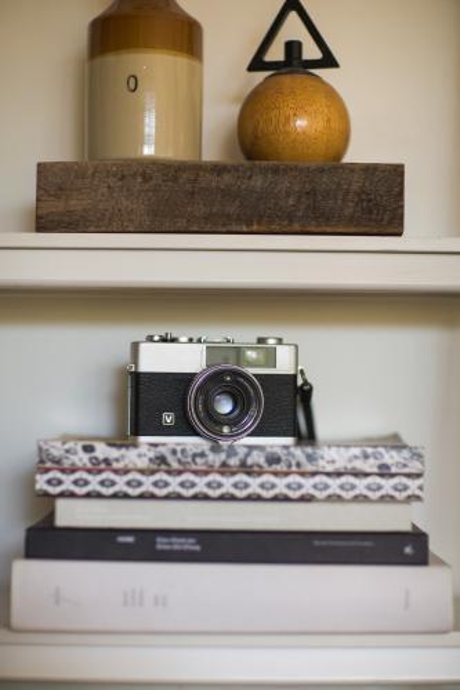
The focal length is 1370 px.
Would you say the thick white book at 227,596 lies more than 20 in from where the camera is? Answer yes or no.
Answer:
yes
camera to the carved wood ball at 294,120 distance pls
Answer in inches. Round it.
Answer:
approximately 38 in
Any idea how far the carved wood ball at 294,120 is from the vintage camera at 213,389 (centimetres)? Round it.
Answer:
approximately 20 cm
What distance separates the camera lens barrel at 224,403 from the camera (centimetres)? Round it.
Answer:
approximately 97 cm
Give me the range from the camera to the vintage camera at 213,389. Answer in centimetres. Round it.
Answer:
approximately 96 cm
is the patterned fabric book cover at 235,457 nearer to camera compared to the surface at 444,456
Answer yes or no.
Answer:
yes
